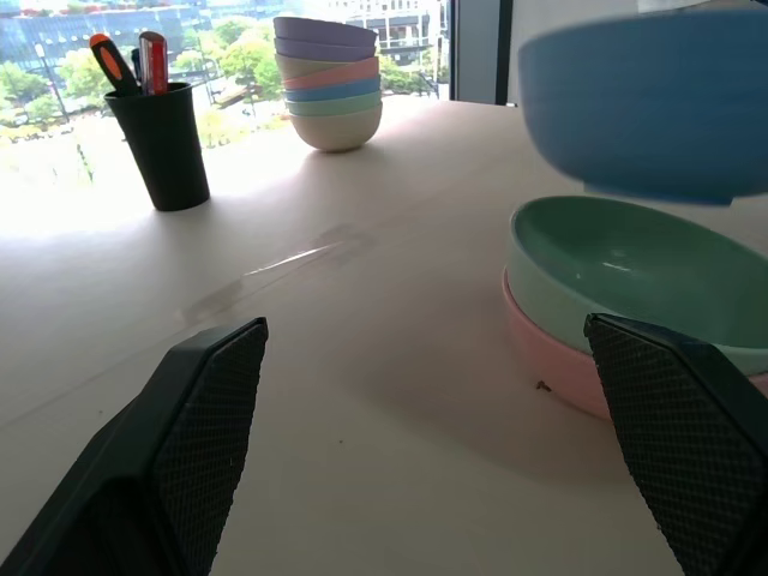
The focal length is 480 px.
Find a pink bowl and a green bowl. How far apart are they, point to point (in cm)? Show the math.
Pink bowl: at (366, 69), depth ≈ 58.5 cm
Green bowl: at (353, 105), depth ≈ 59.4 cm
Gap across the image ≈ 4.5 cm
Depth gap = 59.4 − 58.5 = 0.9 cm
Straight-line distance = √(gap across the image² + depth gap²) = √(4.5² + 0.9²) = 4.6 cm
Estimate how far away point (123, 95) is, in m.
0.446
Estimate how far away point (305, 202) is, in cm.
49.6
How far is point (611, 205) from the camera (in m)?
0.272
